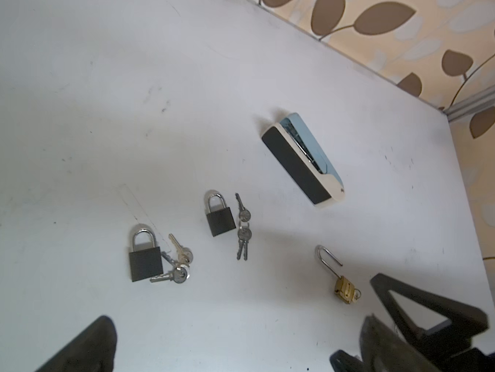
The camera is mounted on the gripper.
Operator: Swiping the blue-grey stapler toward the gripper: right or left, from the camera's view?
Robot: left
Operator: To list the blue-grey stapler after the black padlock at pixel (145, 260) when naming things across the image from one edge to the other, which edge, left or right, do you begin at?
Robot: left
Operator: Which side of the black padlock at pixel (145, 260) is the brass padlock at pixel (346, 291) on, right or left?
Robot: right
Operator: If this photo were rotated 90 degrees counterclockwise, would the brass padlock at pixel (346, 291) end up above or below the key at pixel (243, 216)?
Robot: above
